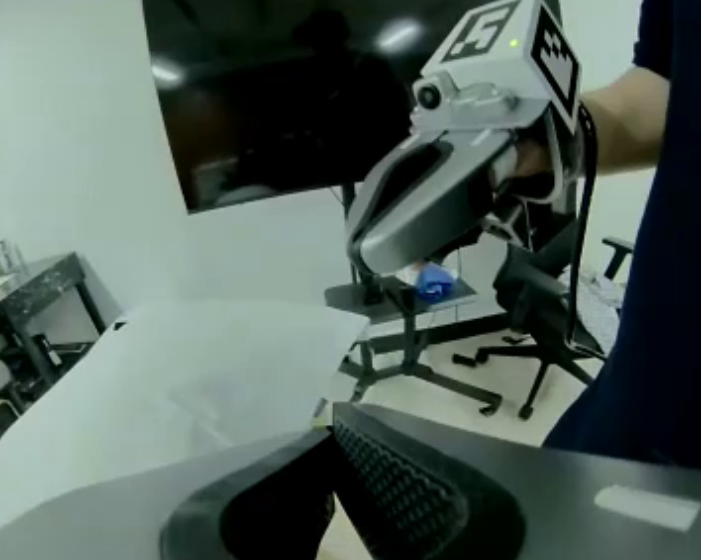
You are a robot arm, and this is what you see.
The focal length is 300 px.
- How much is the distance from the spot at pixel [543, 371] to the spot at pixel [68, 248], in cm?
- About 231 cm
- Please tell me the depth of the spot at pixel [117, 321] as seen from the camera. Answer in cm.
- About 116 cm
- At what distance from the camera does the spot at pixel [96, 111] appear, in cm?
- About 90 cm
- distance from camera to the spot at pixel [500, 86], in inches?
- About 6 in
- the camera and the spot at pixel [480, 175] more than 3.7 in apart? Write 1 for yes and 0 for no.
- 1
